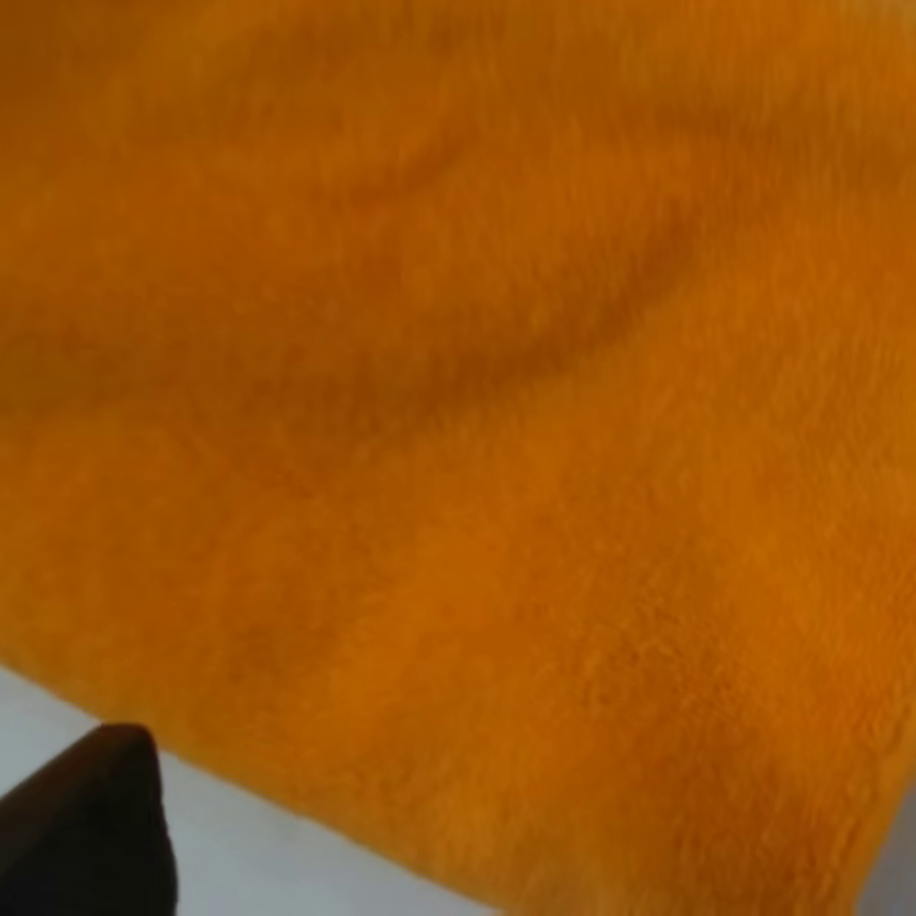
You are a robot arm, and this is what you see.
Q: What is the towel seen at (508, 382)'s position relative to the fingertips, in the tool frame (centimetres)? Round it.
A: left by 1 centimetre; up by 1 centimetre; forward by 8 centimetres
